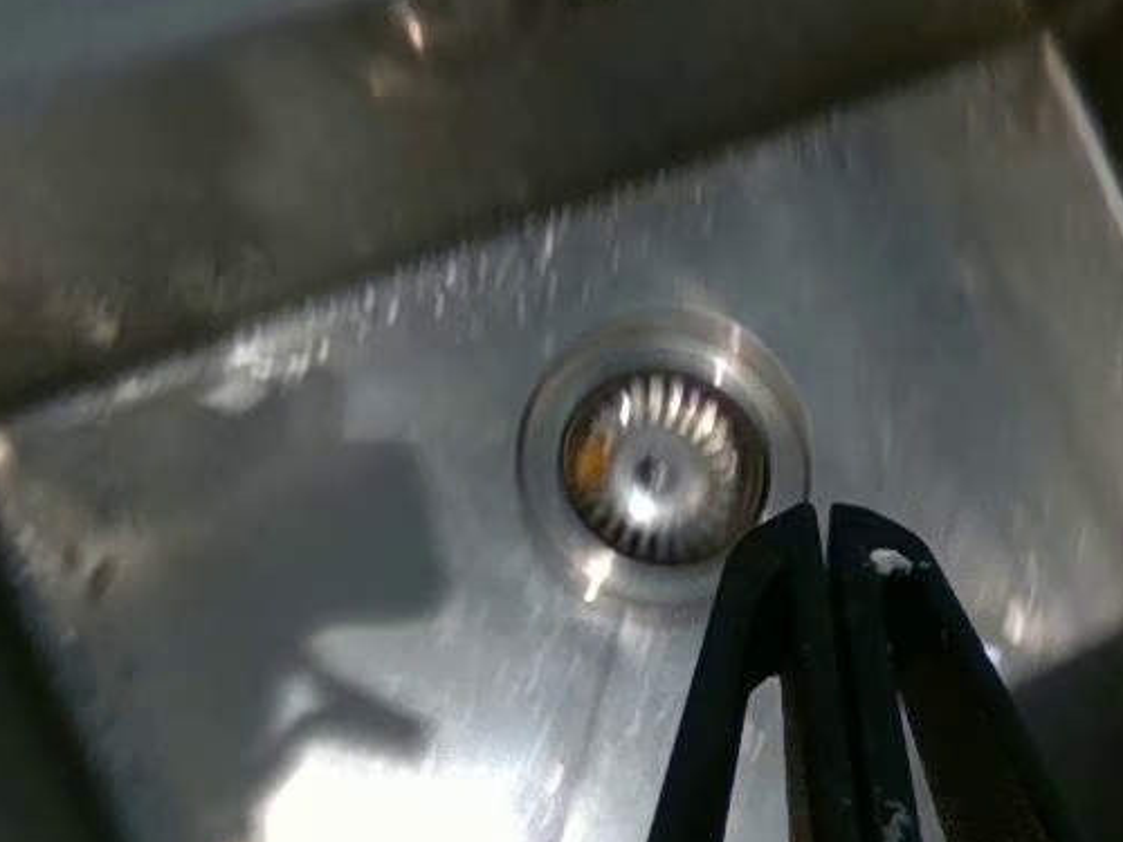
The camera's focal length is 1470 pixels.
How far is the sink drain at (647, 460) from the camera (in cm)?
59.9
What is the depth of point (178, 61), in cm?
35.5
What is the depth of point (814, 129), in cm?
59.8
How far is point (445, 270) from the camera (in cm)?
56.3
